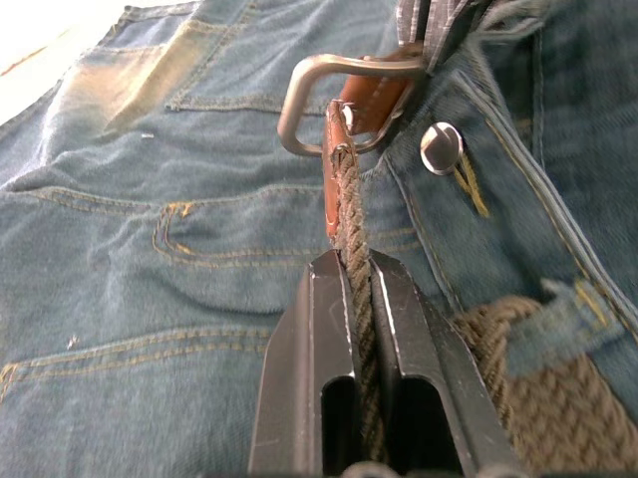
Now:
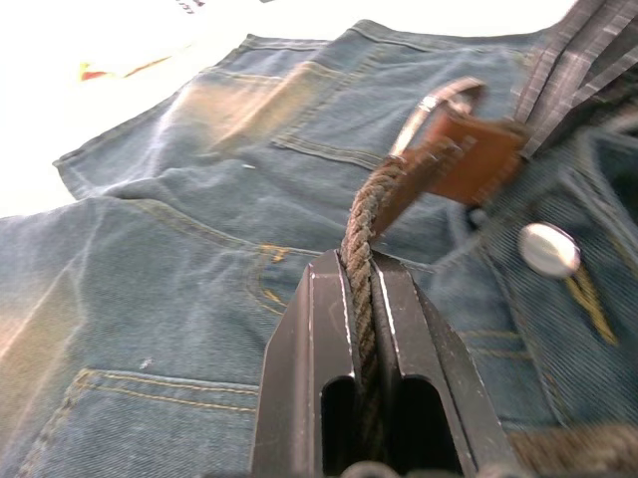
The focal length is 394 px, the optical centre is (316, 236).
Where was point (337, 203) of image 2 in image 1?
[237, 149]
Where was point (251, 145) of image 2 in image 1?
[147, 115]
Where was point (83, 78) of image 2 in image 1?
out of view
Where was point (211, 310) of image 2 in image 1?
[123, 273]
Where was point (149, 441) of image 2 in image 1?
[84, 410]
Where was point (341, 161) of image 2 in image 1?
[235, 110]
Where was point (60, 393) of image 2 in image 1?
out of view
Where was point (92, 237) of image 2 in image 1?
out of view
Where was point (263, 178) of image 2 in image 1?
[163, 144]
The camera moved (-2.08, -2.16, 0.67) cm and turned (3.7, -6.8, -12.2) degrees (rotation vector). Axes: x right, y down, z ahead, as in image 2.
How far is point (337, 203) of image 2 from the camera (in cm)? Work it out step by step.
In image 1: (237, 149)
Lens distortion: small
With the camera's turn undone = (237, 149) rotated by (-3.7, 6.8, 12.2) degrees = (302, 167)
Parallax in y = 167 − 203 = -36 px
Pixels from centre = 167 − 236 = -69 px
Depth = (focal length × move down − pixels from centre × move ahead) / parallax = (394 × (-2.16) − (-69) × 0.67) / (-36) = (-851.04 − (-46.23)) / (-36) = -804.81 / (-36) = 22.4 cm
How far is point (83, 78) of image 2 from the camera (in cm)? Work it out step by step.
In image 1: out of view, so can't triangulate
Estimated depth ≈ 58.2 cm
